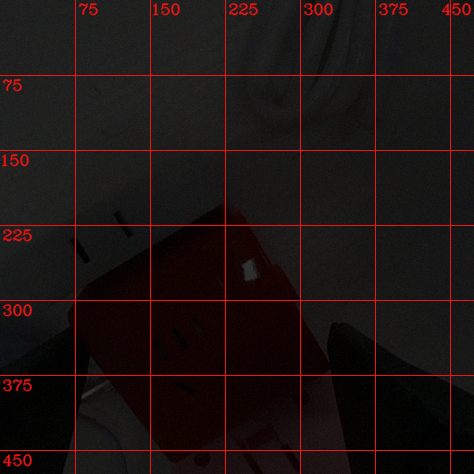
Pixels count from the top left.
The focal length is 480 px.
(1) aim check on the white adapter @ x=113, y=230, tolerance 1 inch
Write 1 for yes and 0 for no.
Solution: 0
